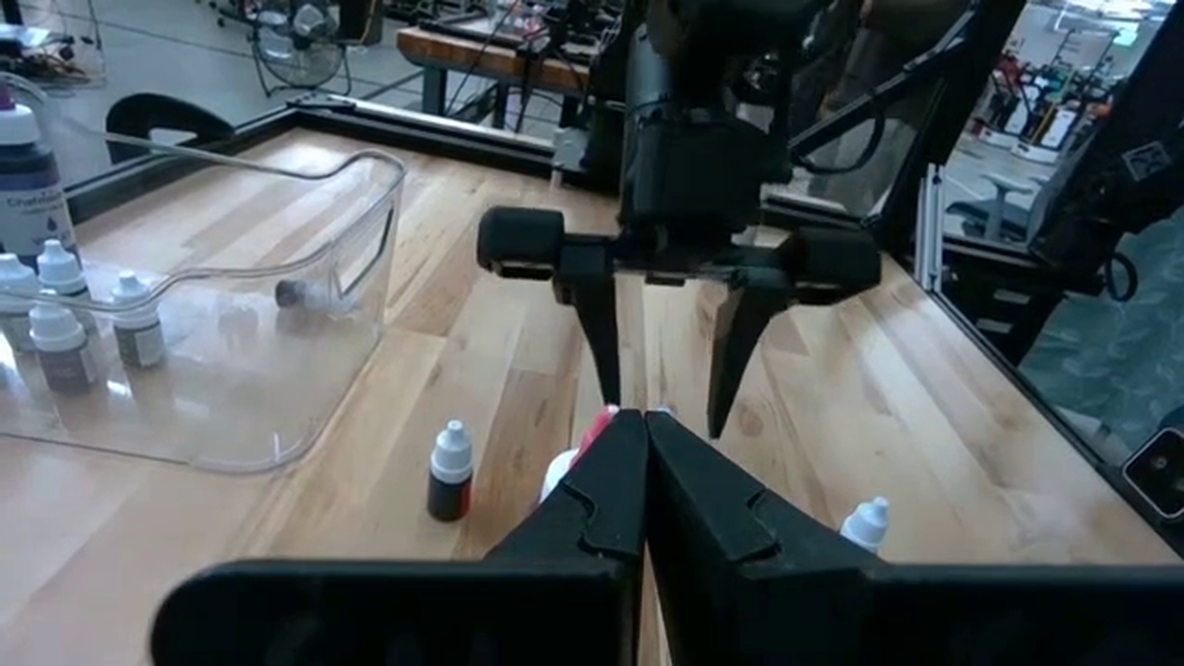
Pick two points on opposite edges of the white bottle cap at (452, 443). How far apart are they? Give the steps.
Real size: about 2.8 cm
Endpoints: (452, 420), (452, 483)
Size in pixels = 483 - 420 = 63 px
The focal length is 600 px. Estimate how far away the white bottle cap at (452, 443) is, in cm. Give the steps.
Depth = focal length * real size / size in pixels = 600 * 2.8 / 63 = 26.7 cm
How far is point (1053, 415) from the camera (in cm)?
46.3
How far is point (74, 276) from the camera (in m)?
0.302
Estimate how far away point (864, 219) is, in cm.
75.6
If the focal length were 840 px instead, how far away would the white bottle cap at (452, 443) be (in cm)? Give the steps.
Depth = focal length * real size / size in pixels = 840 * 2.8 / 63 = 37.3 cm
